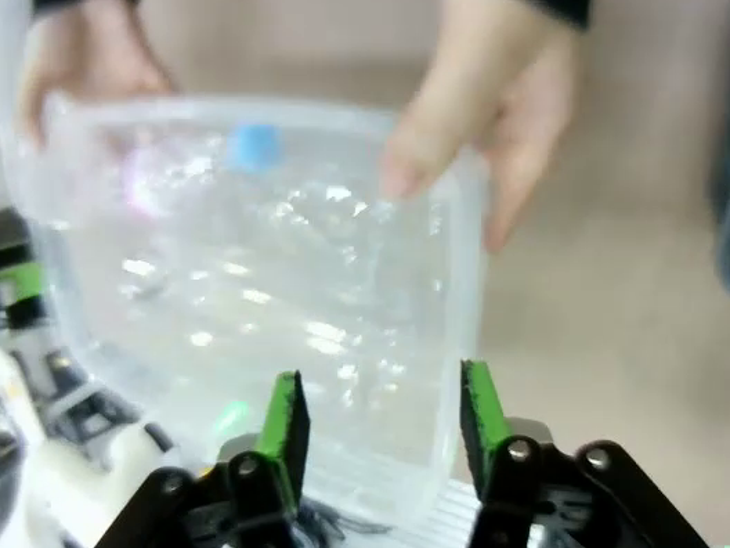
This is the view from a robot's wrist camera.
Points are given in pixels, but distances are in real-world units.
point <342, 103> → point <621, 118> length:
23cm.
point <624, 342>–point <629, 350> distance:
1cm.
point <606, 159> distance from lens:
33cm.
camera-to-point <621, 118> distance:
31cm.
